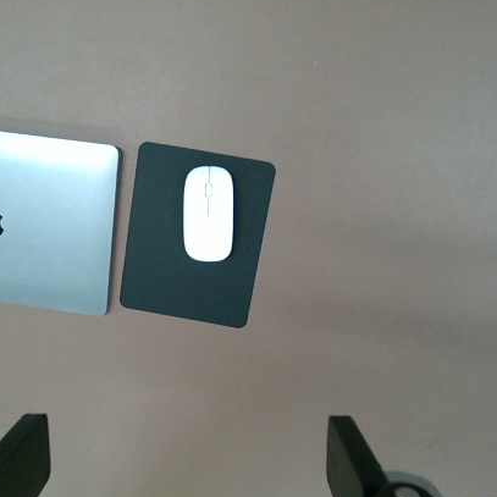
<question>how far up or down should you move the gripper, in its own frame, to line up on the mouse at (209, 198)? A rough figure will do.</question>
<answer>up 10 centimeters</answer>
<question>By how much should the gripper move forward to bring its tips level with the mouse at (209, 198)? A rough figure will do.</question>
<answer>39 centimeters</answer>
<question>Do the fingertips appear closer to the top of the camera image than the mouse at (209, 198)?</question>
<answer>no</answer>
